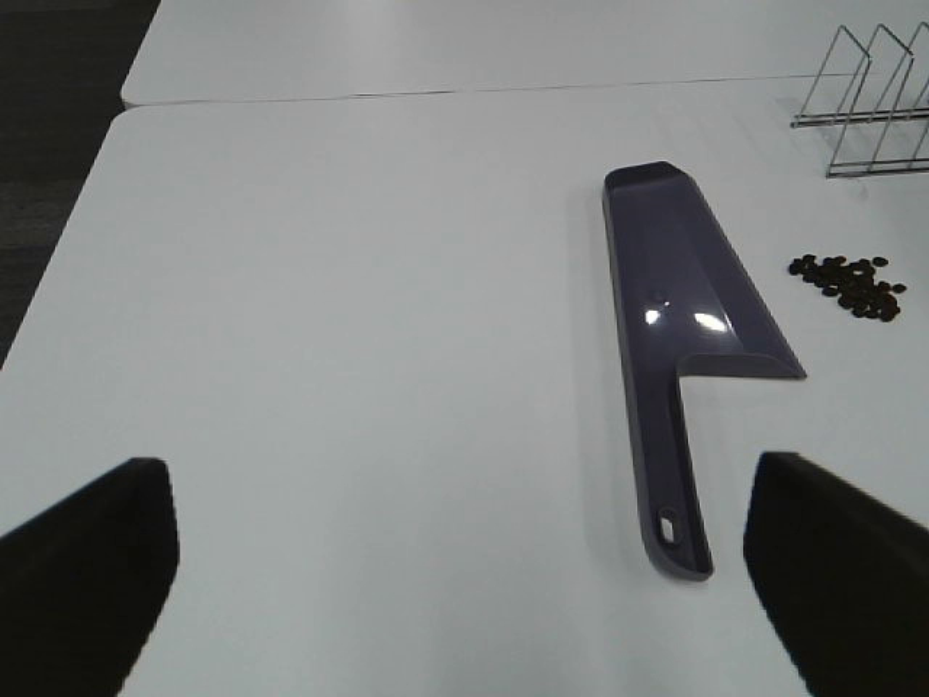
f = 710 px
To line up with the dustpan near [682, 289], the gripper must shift right.
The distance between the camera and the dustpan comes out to 19.6in.
